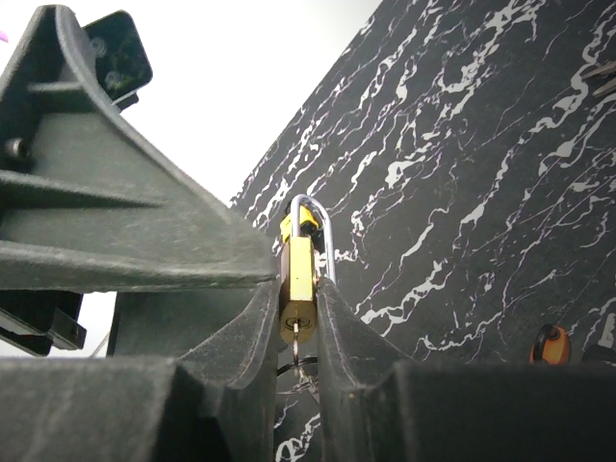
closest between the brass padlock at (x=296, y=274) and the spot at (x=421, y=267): brass padlock at (x=296, y=274)
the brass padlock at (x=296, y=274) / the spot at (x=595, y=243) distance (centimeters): 35.5
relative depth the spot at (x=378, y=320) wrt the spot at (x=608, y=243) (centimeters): 8.9
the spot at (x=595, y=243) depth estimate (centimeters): 37.5
